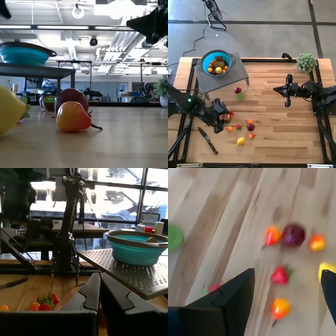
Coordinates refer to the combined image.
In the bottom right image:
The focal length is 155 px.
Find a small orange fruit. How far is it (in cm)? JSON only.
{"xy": [280, 306], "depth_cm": 25.5}
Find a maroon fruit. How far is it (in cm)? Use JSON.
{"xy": [293, 234], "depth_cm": 28.5}
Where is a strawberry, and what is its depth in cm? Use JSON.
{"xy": [280, 275], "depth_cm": 26.9}
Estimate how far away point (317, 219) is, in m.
0.352
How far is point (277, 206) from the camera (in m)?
0.346
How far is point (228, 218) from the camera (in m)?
0.317
